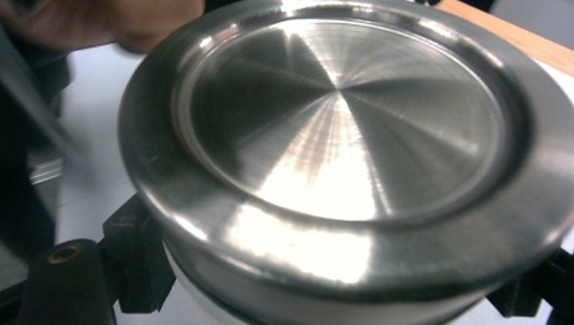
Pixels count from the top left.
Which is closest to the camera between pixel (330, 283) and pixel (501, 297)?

Pixel (330, 283).

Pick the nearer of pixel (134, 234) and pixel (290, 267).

Pixel (290, 267).

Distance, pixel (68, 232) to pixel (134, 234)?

19.5 cm.

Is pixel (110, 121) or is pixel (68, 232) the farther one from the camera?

Pixel (110, 121).

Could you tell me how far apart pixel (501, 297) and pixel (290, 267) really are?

6.3 cm.

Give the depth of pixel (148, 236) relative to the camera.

7.3 cm.

